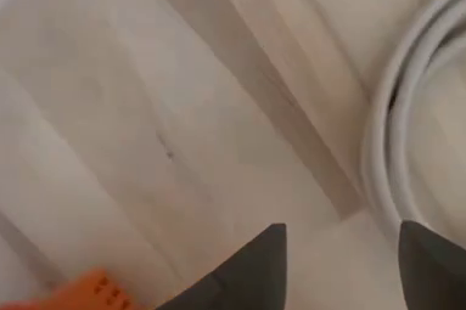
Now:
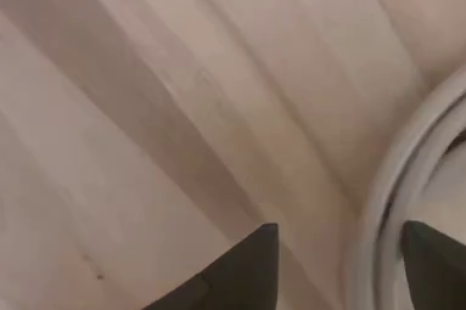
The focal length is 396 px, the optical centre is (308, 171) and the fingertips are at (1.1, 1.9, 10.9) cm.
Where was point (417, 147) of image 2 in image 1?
[416, 40]
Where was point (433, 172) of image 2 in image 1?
[427, 60]
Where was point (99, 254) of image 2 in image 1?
[169, 133]
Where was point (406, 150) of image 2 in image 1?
[407, 46]
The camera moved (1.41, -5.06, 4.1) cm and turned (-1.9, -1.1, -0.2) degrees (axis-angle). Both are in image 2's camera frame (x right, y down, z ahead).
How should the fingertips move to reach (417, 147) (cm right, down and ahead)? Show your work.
Match in image 1: (416, 40)
Lens distortion: small
With the camera's turn undone = (416, 40) rotated by (1.9, 1.1, 0.2) degrees = (426, 25)
Shift in y = 25 - 147 = -122 px
Pixels from centre = 25 - 171 = -146 px
Depth = (focal length * move down - pixels from centre * move ahead) / shift = (396 * (-5.06) - (-146) * 4.1) / (-122) = (-2003.76 - (-598.6)) / (-122) = -1405.16 / (-122) = 11.5 cm
Right of the camera = (x - centre x) * depth / focal length = (417 - 308) * 11.5 / 396 = 3.2 cm
Down from the camera = (y - centre y) * depth / focal length = (147 - 171) * 11.5 / 396 = -0.7 cm
Offset = (right, down, depth) - fingertips = (3.2, -0.7, 11.5) - (1.1, 1.9, 10.9) = (2.1, -2.6, 0.6) cm
Between the fingers? no
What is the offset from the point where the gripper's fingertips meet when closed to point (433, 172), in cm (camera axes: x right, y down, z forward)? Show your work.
Match in image 1: (427, 60)
Lens distortion: small
With the camera's turn undone = (427, 60) rotated by (1.9, 1.1, 0.2) degrees = (437, 45)
Shift in y = 45 - 172 = -127 px
Pixels from centre = 45 - 171 = -126 px
Depth = (focal length * move down - pixels from centre * move ahead) / shift = (396 * (-5.06) - (-126) * 4.1) / (-127) = (-2003.76 - (-516.6)) / (-127) = -1487.16 / (-127) = 11.7 cm
Right of the camera = (x - centre x) * depth / focal length = (433 - 308) * 11.7 / 396 = 3.7 cm
Down from the camera = (y - centre y) * depth / focal length = (172 - 171) * 11.7 / 396 = 0.0 cm
Offset = (right, down, depth) - fingertips = (3.7, 0.0, 11.7) - (1.1, 1.9, 10.9) = (2.6, -1.9, 0.8) cm
Between the fingers? maybe
